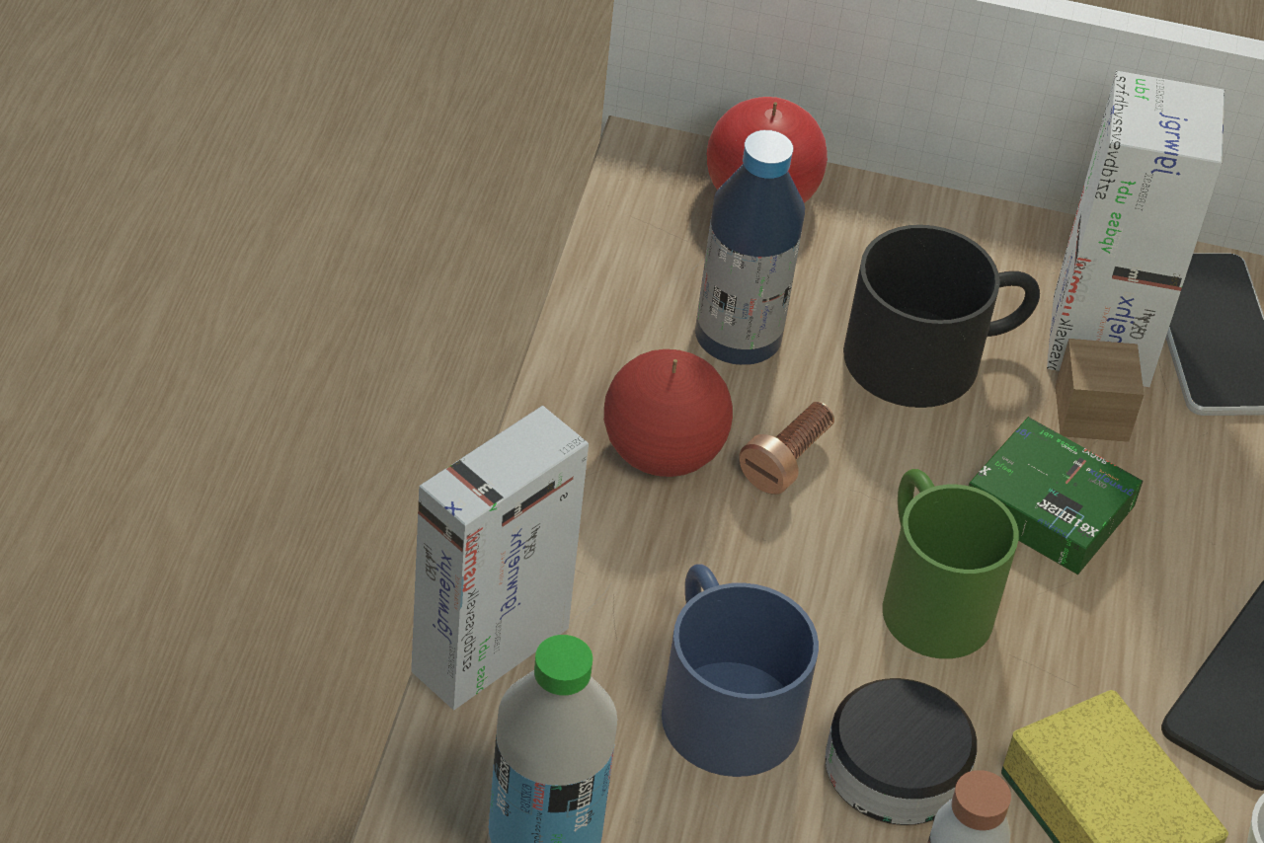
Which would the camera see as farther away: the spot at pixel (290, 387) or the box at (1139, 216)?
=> The spot at pixel (290, 387).
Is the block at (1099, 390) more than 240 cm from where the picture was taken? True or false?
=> False.
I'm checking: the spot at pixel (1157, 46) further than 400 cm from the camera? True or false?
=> False.
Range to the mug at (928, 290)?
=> 187 cm.
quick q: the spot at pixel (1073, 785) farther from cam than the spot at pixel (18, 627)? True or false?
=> False.
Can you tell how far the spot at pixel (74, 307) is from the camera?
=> 278 cm.
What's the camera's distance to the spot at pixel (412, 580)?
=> 258 cm.
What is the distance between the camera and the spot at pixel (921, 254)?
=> 185 cm.
